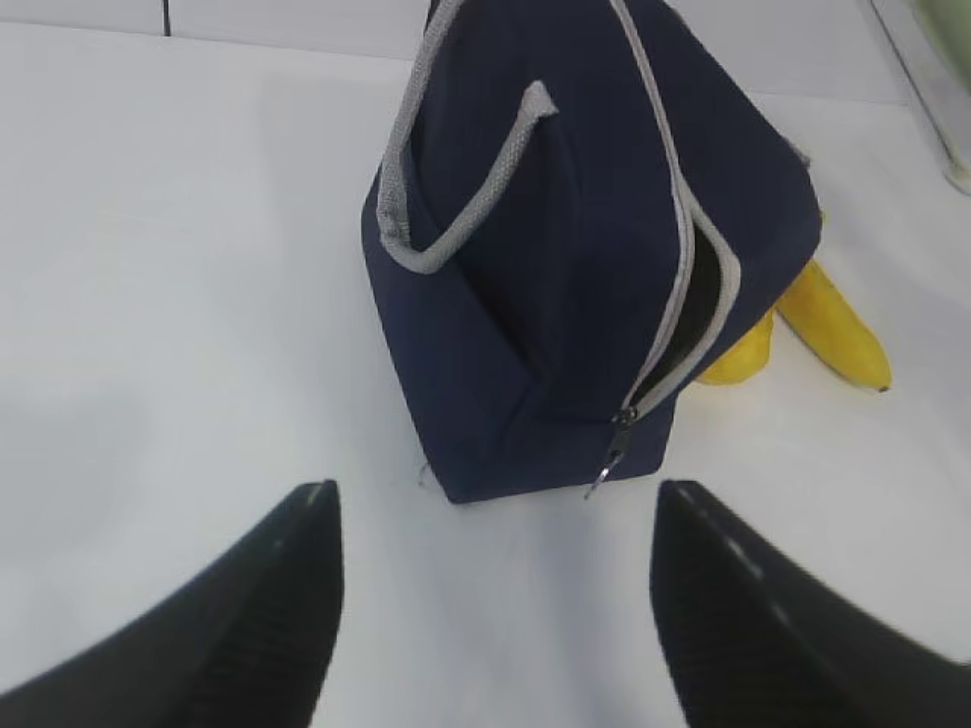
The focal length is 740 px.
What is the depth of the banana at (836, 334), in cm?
52.1
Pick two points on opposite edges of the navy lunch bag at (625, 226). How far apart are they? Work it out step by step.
Physical size ~ 26.8 cm
Edges: (367, 263), (815, 199)
Apparent size = sqrt((815 - 367)**2 + (263 - 199)**2) = 453 px
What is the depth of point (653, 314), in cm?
30.4
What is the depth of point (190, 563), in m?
0.36
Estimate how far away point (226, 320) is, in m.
0.46
